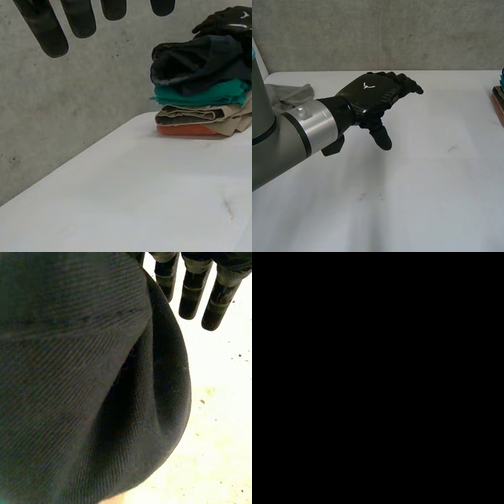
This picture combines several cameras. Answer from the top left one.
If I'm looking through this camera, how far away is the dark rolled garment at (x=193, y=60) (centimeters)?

56.4 cm.

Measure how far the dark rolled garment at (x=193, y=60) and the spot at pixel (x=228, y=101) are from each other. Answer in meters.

0.109 m.

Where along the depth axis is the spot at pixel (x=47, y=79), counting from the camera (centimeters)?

78.5 cm.

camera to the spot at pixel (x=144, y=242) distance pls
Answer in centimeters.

39.7 cm.

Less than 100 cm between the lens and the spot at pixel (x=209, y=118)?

Yes.

